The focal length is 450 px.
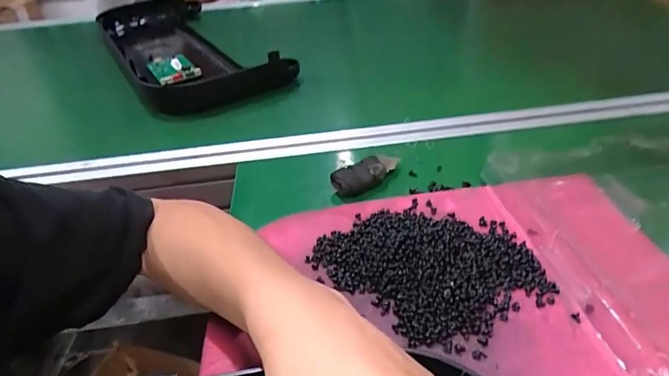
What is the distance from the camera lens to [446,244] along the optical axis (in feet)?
1.056

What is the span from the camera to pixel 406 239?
32.8cm

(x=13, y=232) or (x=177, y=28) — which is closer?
(x=13, y=232)

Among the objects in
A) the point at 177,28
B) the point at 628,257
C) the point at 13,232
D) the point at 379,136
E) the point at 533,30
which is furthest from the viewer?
the point at 177,28

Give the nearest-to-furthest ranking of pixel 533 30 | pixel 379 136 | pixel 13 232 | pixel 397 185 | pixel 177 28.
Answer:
1. pixel 13 232
2. pixel 397 185
3. pixel 379 136
4. pixel 533 30
5. pixel 177 28

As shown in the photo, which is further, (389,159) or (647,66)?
(647,66)

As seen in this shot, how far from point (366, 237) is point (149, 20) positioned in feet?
2.987

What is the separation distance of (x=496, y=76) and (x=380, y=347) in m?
0.763

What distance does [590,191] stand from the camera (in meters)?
0.375

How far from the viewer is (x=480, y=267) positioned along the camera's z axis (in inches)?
12.25

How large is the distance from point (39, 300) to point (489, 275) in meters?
0.293

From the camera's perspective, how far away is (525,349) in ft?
0.888

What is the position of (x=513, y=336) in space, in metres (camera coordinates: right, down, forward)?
(0.112, 0.093, 0.278)

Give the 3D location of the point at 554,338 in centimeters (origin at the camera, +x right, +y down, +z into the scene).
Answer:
(13.6, 9.3, 27.6)

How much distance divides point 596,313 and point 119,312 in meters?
1.161

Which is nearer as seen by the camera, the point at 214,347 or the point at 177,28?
the point at 214,347

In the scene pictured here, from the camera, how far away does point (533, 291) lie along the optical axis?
300mm

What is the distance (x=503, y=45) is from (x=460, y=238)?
567 mm

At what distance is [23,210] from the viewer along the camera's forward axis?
0.276 metres

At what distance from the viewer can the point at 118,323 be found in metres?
1.147

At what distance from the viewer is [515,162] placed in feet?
1.347

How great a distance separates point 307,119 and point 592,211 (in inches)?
14.40

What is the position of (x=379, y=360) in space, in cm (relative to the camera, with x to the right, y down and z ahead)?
(1.8, 7.1, 18.5)
